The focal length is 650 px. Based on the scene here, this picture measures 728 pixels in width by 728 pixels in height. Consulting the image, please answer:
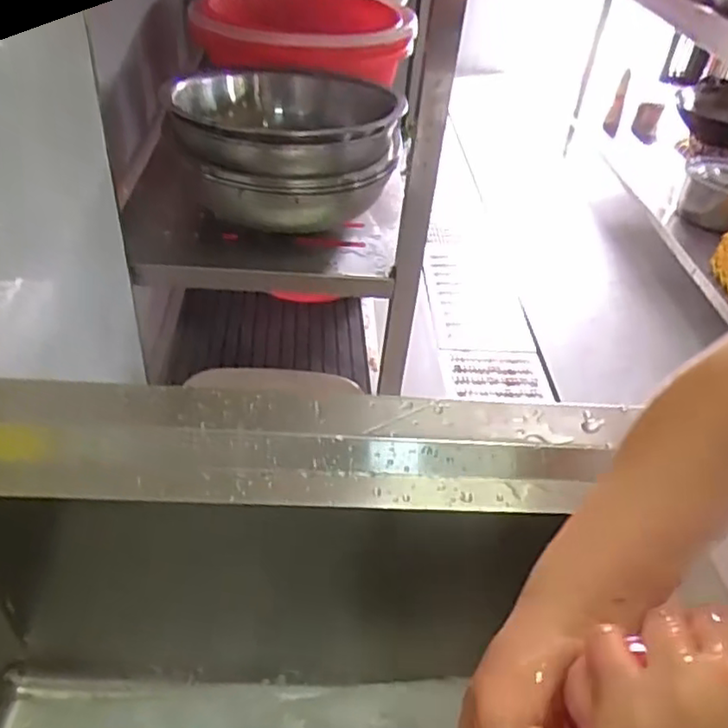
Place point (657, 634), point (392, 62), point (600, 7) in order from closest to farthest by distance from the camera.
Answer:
point (657, 634) → point (392, 62) → point (600, 7)

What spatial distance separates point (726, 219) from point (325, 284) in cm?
186.7

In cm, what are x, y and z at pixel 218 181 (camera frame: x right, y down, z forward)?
(-20.9, -26.2, 93.8)

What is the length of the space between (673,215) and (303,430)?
210.6 cm

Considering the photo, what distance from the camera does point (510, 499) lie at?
49.4 cm

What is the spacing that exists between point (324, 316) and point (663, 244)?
130.5 centimetres

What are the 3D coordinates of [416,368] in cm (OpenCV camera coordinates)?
(14.0, 1.3, 175.8)

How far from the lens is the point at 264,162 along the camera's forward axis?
90.2 centimetres

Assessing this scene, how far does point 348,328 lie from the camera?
5.025ft

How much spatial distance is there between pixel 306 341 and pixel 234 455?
3.246 ft

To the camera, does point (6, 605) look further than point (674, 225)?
No

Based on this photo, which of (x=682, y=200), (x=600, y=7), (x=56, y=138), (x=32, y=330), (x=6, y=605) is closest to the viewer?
(x=6, y=605)

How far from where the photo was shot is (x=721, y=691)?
25.2 centimetres

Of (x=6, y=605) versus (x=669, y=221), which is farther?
(x=669, y=221)

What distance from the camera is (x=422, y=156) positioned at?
2.803 feet

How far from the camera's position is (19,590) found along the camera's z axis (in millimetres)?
555

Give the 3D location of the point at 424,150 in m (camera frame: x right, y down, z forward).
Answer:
(0.078, -0.277, 0.850)

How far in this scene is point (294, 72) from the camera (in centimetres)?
116.0

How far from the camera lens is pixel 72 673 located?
0.608m

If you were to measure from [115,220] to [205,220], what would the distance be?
7.82 inches

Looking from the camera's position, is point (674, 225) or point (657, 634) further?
point (674, 225)

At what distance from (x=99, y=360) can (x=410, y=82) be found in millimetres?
1004

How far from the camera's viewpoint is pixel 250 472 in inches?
19.04
